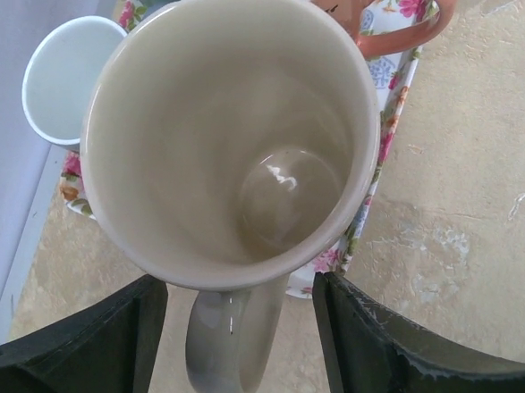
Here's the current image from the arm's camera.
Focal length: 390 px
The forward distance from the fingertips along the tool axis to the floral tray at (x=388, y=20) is 17.9 cm.
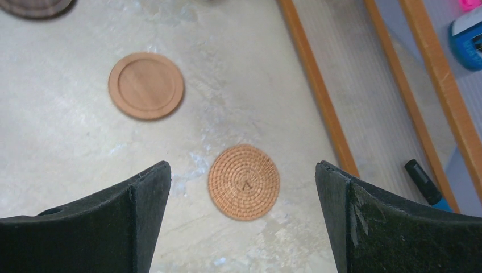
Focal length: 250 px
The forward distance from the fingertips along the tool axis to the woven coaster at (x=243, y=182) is 8.0 cm.
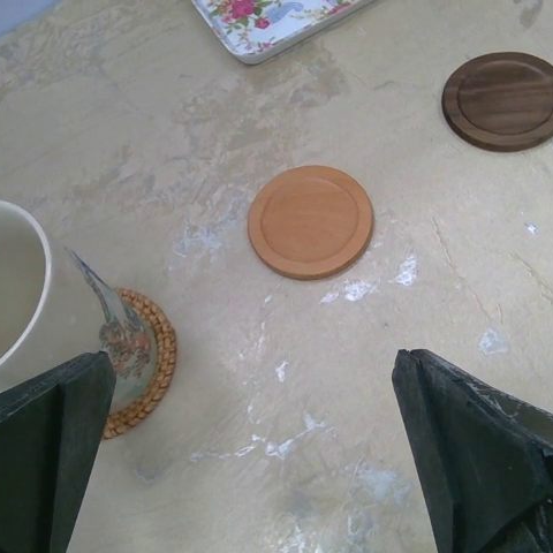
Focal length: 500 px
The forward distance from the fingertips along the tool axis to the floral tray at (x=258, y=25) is 38.6 cm.
